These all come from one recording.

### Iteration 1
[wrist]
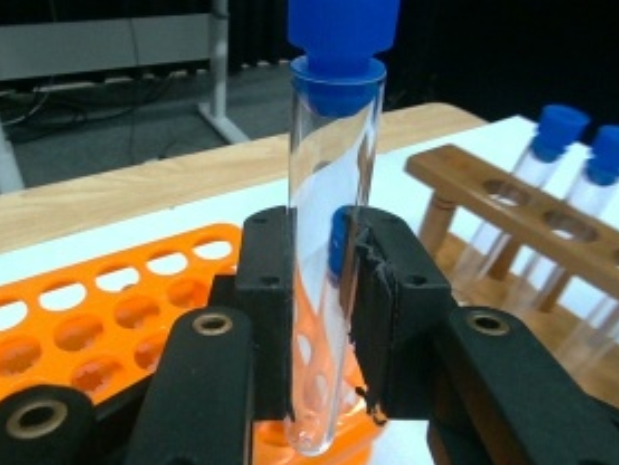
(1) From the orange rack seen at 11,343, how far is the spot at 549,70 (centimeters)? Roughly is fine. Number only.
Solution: 118
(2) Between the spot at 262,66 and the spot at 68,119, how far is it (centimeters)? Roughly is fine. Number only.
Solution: 102
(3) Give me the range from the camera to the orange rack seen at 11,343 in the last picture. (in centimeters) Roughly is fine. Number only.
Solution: 17
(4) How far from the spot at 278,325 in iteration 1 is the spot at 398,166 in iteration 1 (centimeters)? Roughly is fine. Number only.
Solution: 35

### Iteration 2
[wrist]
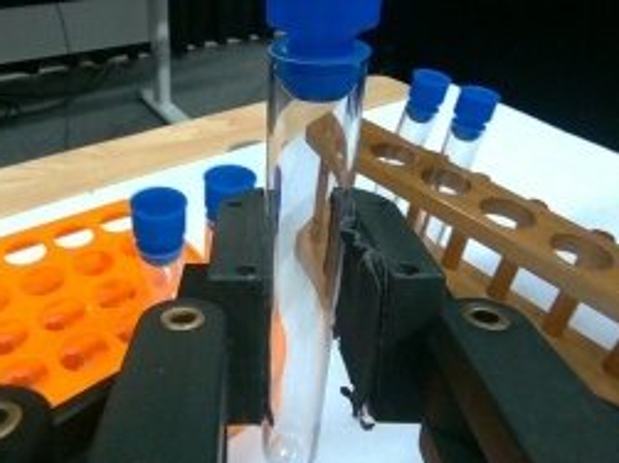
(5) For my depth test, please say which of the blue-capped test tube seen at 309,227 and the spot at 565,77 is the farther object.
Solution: spot at 565,77
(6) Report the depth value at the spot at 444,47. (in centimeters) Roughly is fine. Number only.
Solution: 127
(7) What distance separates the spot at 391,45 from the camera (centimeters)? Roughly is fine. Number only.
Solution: 141
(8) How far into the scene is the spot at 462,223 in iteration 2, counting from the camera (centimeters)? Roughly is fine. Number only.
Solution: 23
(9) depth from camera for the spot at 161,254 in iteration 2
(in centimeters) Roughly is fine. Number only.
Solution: 15

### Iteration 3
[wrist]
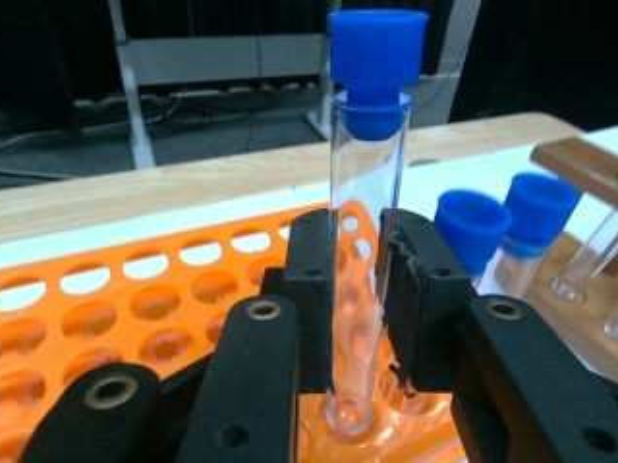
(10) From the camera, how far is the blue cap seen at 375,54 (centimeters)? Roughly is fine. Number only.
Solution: 6
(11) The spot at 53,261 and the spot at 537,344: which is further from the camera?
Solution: spot at 53,261
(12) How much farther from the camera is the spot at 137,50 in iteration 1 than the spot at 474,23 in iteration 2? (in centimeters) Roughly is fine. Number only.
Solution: 33
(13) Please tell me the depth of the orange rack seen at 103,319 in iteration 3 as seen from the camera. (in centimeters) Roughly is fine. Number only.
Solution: 16
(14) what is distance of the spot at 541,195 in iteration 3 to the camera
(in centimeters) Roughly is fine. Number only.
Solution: 10
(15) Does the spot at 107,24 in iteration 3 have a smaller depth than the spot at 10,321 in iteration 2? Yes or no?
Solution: no
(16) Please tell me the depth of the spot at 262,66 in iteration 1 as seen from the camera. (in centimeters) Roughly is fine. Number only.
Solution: 239
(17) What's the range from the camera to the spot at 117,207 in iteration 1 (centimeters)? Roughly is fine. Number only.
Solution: 35
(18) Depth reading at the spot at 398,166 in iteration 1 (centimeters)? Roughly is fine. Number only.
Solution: 42
